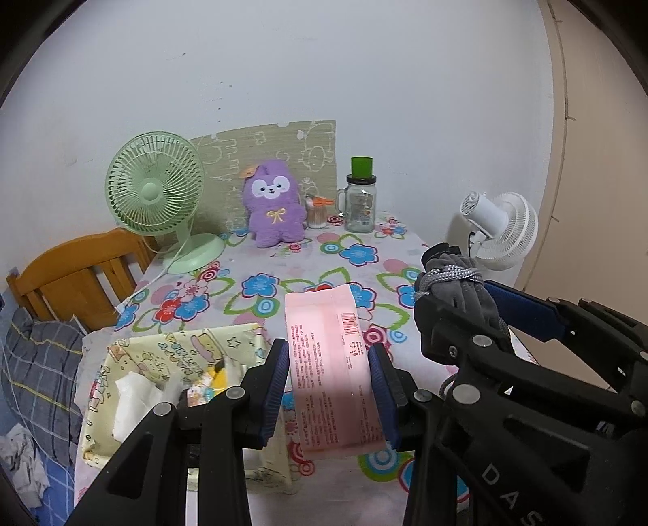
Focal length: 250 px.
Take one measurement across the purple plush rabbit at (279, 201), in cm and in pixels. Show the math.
Physical size ≈ 13.3 cm
Opposite edges: (245, 208), (299, 198)
Size in pixels = sqrt((299 - 245)^2 + (208 - 198)^2) = 55 px
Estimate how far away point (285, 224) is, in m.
0.562
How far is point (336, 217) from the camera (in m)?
0.707
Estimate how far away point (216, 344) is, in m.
0.241
